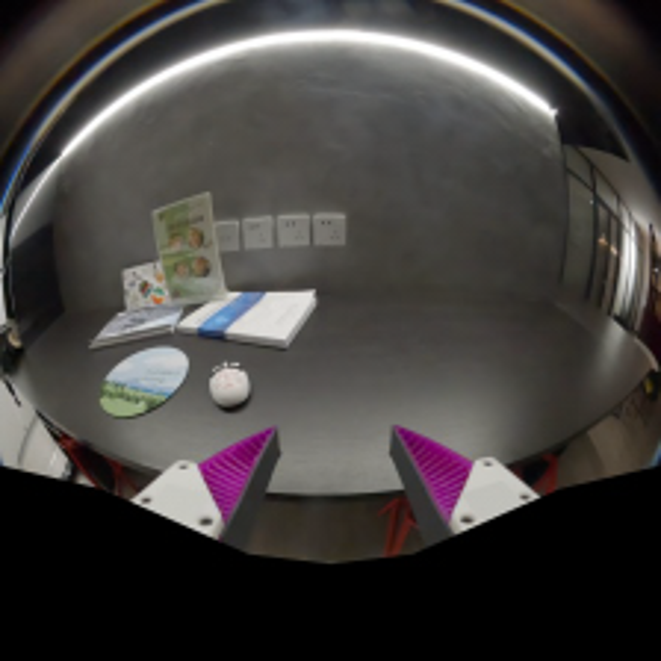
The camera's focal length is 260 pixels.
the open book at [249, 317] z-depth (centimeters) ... 57.7
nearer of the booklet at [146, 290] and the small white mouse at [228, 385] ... small white mouse
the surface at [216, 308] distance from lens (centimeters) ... 62.6
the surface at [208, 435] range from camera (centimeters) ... 30.3
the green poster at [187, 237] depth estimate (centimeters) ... 60.9
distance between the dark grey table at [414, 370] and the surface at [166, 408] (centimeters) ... 42.4
